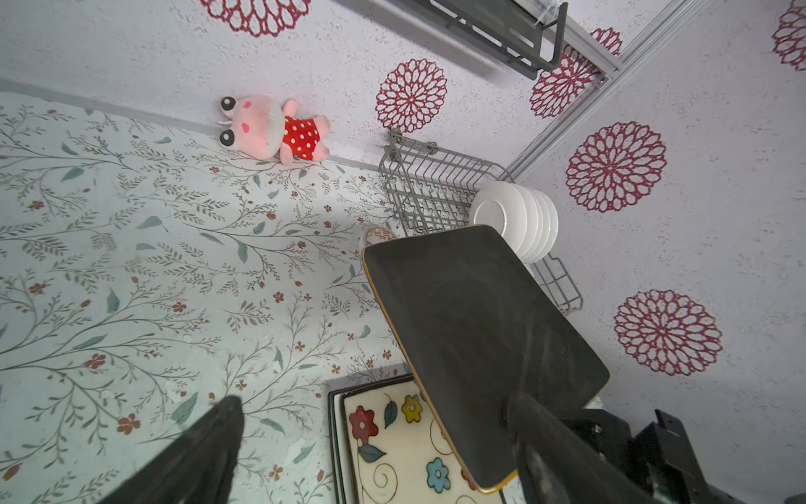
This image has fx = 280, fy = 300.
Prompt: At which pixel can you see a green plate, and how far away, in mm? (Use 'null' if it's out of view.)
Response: null

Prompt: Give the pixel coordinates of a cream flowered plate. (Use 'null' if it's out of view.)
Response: (393, 445)

